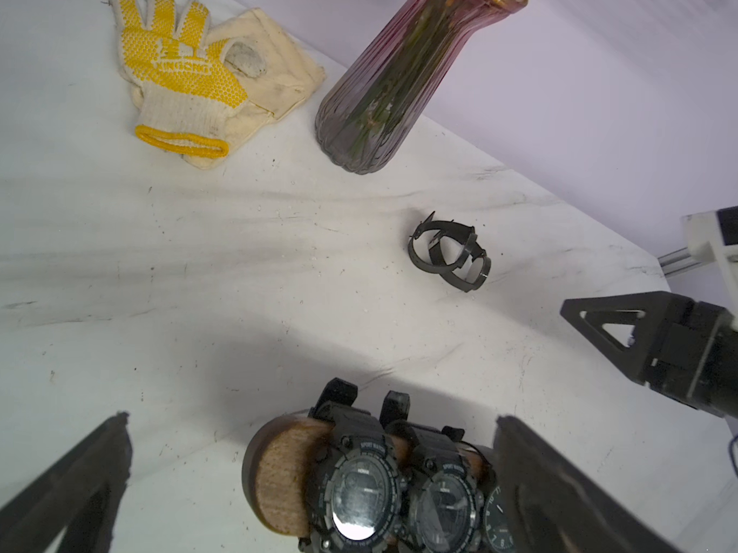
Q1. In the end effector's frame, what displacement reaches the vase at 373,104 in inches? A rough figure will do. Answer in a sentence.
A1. To bring the fingertips to the vase, the gripper must move 2 inches right, 1 inch up and 13 inches forward.

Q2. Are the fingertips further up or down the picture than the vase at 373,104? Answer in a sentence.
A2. The fingertips are further down in the picture.

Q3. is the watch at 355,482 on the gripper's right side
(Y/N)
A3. Y

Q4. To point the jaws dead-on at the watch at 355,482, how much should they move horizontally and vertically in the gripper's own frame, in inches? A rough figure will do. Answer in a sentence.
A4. The sideways and vertical offset from the gripper's axis to the watch at 355,482 is 1 inch right and 4 inches down.

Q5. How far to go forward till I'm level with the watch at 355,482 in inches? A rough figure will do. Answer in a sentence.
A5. The fingertips would draw even with the watch at 355,482 after a forward move of 2 inches.

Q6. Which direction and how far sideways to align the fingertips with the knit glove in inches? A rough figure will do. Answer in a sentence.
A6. The left-right offset of the knit glove with respect to the end effector is 5 inches left.

